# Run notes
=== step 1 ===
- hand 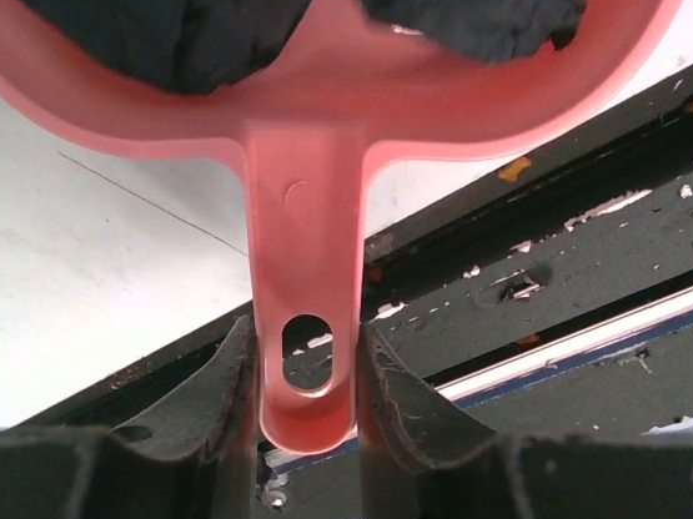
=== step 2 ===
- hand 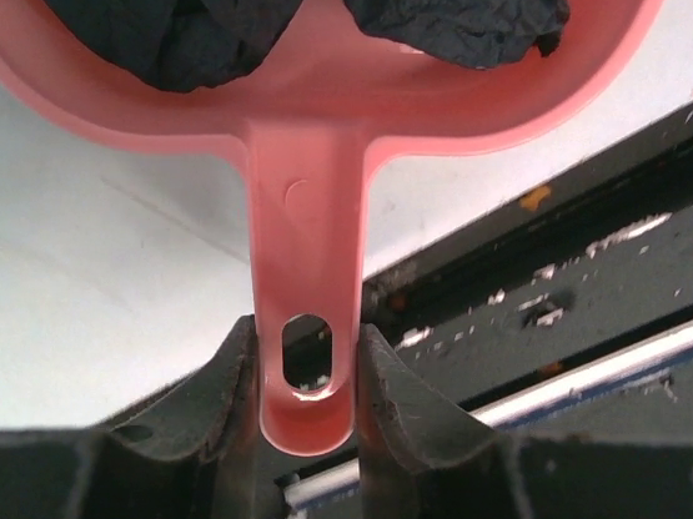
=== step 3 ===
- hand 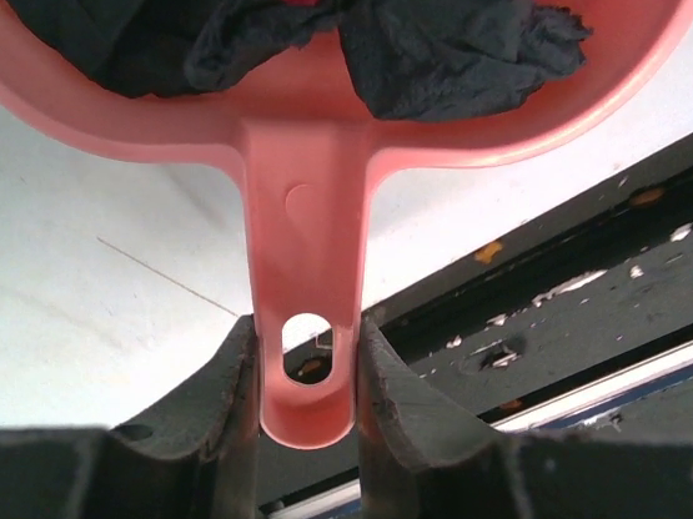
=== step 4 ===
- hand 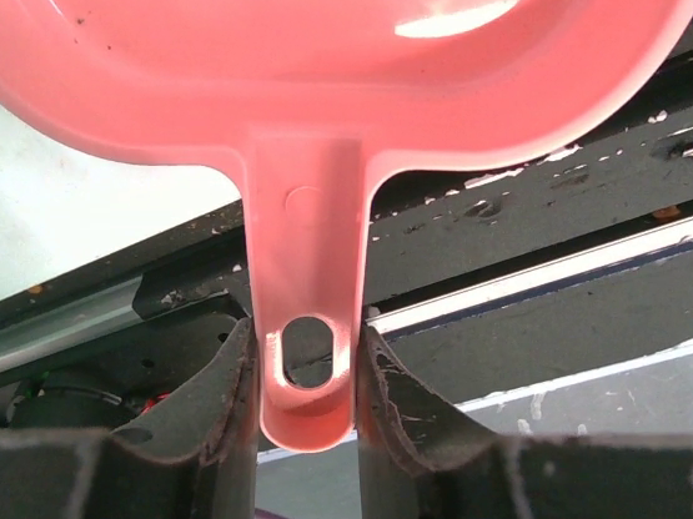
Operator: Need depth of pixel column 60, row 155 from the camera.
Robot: Measured from the camera, pixel column 60, row 155 is 17.9 cm away.
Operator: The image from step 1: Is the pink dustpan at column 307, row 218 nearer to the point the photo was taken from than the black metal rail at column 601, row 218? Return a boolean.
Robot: true
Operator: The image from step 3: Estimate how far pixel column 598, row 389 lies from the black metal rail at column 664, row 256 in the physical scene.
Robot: A string stretched from the black metal rail at column 664, row 256 to pixel column 598, row 389 would measure 5.9 cm.
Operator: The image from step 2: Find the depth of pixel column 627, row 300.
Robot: In camera coordinates, pixel column 627, row 300 has a depth of 18.0 cm.
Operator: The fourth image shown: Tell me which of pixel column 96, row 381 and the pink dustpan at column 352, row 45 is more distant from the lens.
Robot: Between pixel column 96, row 381 and the pink dustpan at column 352, row 45, the object deeper in the scene is pixel column 96, row 381.
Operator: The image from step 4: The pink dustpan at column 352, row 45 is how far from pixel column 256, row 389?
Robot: Straight-line distance, pixel column 256, row 389 to the pink dustpan at column 352, row 45: 7.8 cm.
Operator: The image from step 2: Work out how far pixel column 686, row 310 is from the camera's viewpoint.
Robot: The distance between the lens and pixel column 686, row 310 is 18.4 cm.
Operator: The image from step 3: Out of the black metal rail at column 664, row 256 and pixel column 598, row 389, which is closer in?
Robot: Looking at the black metal rail at column 664, row 256 and pixel column 598, row 389, what sits nearer the lens is the black metal rail at column 664, row 256.
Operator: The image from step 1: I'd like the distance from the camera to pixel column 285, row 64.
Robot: The z-distance from the camera to pixel column 285, row 64 is 12.1 cm.
